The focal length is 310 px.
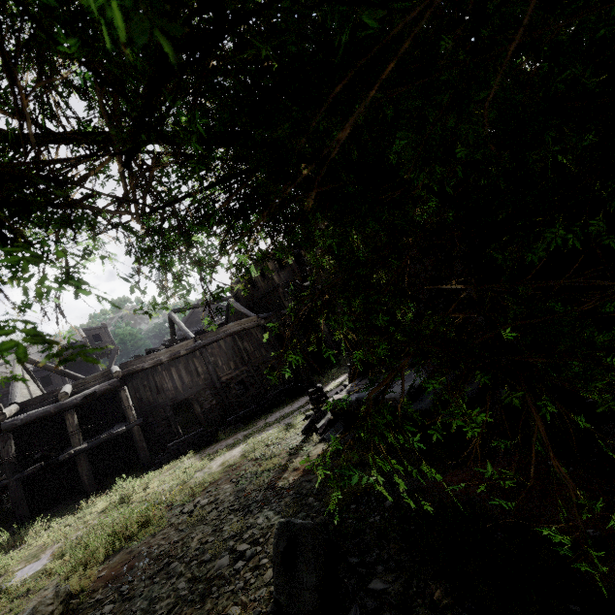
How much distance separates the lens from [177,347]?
19483 millimetres

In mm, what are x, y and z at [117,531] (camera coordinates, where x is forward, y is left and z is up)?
(8350, 5108, -6036)

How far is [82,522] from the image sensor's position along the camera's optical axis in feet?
34.0

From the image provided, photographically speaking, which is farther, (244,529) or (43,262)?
(244,529)

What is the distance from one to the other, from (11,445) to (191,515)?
35.6 feet

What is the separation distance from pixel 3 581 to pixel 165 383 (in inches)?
437

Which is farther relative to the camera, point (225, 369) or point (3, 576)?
point (225, 369)

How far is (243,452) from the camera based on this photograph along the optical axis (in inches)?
461

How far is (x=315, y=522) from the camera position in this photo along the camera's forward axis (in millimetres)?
5993

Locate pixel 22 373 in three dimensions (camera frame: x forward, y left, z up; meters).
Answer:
(19.27, 17.65, -4.16)

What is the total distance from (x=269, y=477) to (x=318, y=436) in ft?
7.73

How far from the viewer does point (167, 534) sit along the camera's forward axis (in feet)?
25.0

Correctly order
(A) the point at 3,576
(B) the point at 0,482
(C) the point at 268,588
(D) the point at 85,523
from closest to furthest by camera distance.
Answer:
1. (C) the point at 268,588
2. (A) the point at 3,576
3. (D) the point at 85,523
4. (B) the point at 0,482

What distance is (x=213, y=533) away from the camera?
6934 mm

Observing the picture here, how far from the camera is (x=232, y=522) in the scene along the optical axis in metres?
7.10

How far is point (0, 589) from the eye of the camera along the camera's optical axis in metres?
7.79

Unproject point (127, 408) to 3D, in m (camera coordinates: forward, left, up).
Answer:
(15.46, 8.97, -5.08)

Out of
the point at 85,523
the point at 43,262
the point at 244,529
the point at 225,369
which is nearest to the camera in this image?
the point at 43,262

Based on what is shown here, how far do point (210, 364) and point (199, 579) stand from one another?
15.1 m

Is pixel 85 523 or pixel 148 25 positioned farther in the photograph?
pixel 85 523

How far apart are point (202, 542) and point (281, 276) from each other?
1997 cm

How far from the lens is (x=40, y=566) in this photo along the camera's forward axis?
8.34 meters

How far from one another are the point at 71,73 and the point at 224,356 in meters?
20.9
